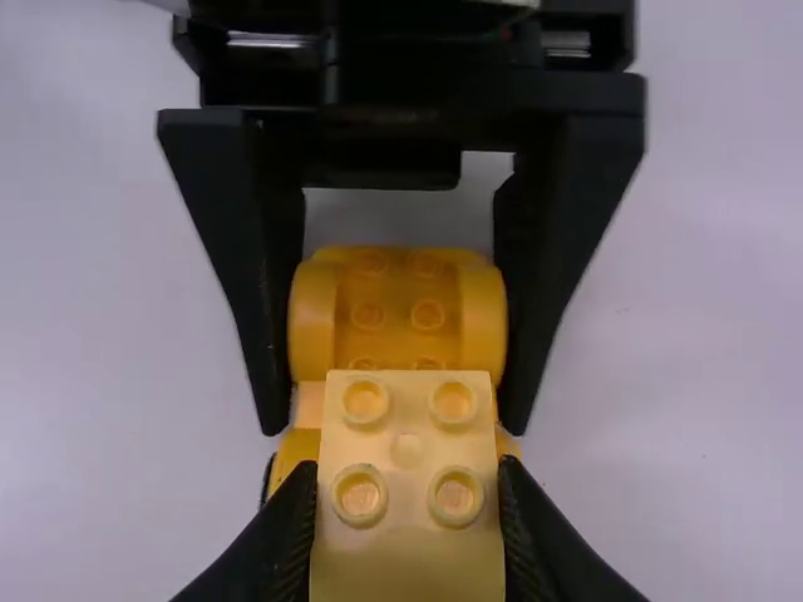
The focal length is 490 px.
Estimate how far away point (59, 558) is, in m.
0.131
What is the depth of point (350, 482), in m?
0.088
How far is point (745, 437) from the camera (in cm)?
14.7
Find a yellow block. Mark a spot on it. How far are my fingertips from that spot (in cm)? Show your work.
Where the fingertips would meet: at (406, 487), depth ≈ 9.5 cm
Yellow block: at (408, 504), depth ≈ 8.6 cm
Ahead = object depth - fingertip depth = 8.6 - 9.5 = -0.9 cm
Right of the fingertips ≈ 0.0 cm
Down from the fingertips ≈ 0.0 cm
Total distance = sqrt(ahead^2 + right^2 + down^2) = sqrt((-0.9)^2 + 0.0^2 + 0.0^2) = 0.9 cm
